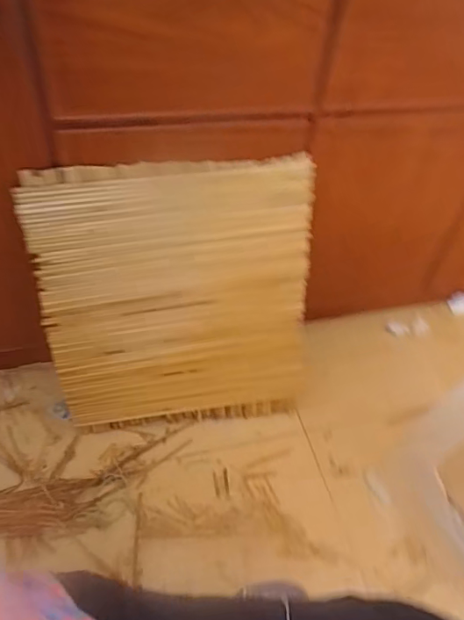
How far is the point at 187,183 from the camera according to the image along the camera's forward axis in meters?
0.743

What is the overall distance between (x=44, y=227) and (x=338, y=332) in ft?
2.264

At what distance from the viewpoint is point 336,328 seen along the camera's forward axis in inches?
45.33

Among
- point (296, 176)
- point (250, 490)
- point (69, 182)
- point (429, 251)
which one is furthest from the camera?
point (429, 251)

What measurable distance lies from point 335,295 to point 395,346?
0.651 ft

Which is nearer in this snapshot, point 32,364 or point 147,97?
point 147,97

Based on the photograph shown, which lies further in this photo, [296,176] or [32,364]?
[32,364]

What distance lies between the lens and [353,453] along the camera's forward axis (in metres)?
0.960

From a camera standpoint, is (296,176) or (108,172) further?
(296,176)

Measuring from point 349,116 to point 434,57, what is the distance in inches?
5.69

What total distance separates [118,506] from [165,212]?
0.505 m

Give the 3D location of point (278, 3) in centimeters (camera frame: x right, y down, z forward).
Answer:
(5.7, -37.9, 60.6)

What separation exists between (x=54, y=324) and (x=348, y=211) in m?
0.527

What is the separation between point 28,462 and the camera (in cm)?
89.4

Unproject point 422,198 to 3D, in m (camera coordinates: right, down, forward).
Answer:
(0.336, -0.198, 0.873)

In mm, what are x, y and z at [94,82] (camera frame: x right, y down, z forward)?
(-171, -283, 615)

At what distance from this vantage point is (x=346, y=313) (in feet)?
3.825

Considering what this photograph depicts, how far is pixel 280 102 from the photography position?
2.332ft

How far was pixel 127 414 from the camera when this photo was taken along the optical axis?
920 millimetres

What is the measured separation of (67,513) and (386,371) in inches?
27.01

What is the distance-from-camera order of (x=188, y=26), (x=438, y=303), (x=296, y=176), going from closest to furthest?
(x=188, y=26)
(x=296, y=176)
(x=438, y=303)

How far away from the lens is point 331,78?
0.708 metres

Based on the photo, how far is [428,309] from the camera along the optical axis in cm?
119.9
